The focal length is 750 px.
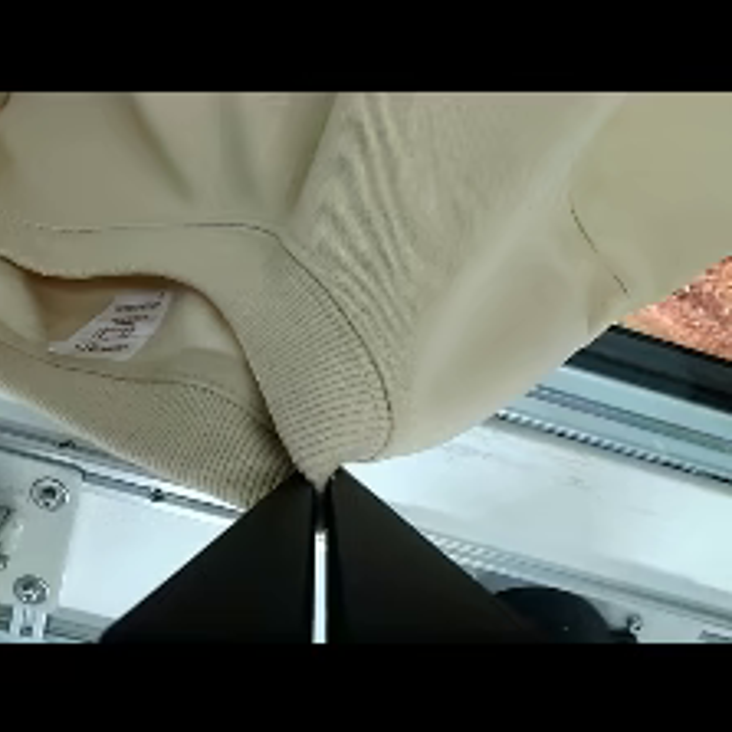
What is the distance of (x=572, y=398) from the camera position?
0.40m

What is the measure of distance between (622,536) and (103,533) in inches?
11.69

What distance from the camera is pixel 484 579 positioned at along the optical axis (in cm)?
44.1

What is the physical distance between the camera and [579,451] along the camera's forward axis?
416mm

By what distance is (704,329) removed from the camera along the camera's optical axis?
0.39m

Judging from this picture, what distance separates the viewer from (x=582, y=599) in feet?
1.44

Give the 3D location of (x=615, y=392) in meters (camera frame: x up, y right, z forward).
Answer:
(-0.014, 0.130, 0.403)

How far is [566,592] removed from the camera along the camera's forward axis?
0.44 meters

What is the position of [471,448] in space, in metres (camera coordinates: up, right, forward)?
(-0.045, 0.057, 0.413)

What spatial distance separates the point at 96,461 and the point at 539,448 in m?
0.24

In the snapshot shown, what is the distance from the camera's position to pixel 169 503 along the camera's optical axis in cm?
41.1

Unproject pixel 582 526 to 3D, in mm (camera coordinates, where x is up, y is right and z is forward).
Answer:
(-92, 123, 434)

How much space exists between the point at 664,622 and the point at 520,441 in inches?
5.86

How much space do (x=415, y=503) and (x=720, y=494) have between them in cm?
16.8

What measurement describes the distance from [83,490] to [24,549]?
0.156ft

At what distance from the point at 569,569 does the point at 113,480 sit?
26.7 cm

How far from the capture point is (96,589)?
0.43m

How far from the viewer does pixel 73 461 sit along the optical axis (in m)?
0.40
